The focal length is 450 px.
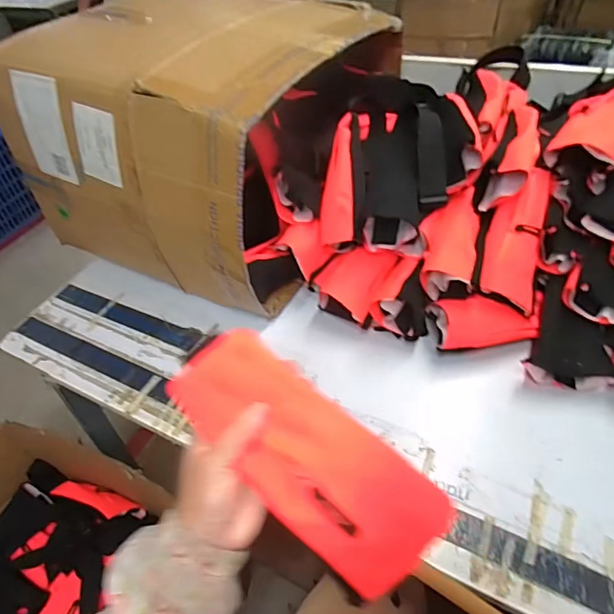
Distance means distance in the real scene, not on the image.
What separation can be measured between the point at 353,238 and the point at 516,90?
0.42 metres

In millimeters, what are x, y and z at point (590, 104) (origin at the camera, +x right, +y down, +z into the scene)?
(417, -301, 728)

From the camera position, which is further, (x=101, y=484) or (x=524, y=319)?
(x=101, y=484)

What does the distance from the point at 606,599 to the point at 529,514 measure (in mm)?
93

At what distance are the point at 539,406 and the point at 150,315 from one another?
594mm

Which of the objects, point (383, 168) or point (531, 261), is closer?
point (531, 261)

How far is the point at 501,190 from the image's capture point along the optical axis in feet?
2.21

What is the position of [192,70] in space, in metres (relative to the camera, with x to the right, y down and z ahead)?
(-0.147, -0.297, 0.571)

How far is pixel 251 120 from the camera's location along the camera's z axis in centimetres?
50.9

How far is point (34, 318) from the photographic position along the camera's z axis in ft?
2.48

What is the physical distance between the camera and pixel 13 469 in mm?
945

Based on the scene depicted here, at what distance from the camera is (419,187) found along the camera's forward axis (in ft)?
2.31

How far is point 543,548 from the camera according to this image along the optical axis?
0.50 metres

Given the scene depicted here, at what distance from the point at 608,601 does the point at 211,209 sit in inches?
23.48

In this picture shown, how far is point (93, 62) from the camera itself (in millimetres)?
591

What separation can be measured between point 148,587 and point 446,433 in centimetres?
41.1

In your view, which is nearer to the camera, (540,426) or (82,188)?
(540,426)

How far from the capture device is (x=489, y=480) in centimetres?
55.3

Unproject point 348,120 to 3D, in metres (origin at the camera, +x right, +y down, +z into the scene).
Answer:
(0.061, -0.295, 0.736)

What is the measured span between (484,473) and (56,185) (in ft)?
2.49

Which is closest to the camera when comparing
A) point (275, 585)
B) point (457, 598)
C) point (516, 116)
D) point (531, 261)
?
point (457, 598)

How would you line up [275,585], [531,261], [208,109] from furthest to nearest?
[275,585], [531,261], [208,109]

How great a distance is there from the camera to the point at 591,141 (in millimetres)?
657
